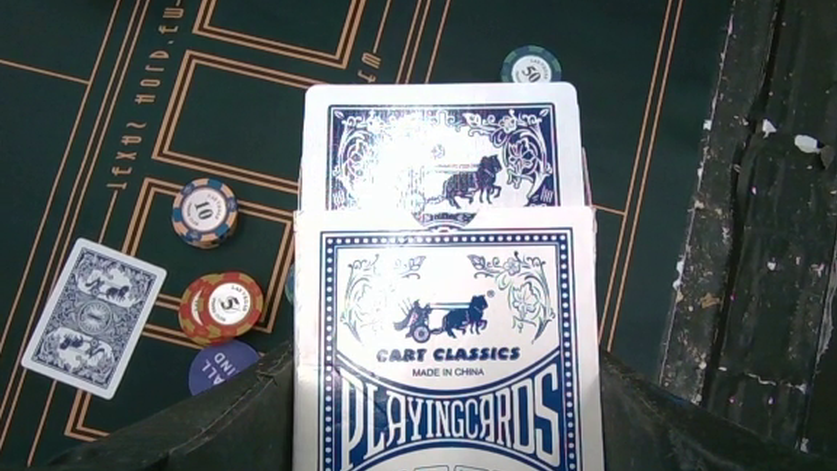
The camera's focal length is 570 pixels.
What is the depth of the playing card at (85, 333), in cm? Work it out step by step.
Physical size ≈ 8.8 cm
Edges: (64, 383), (120, 253)
Size in pixels = √((120 − 64)² + (383 − 253)²) = 142 px
Depth = focal length × physical size ÷ size in pixels = 570 × 8.8 ÷ 142 = 35.3 cm
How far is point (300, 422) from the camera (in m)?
0.116
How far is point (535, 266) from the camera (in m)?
0.122
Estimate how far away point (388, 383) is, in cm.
11.0
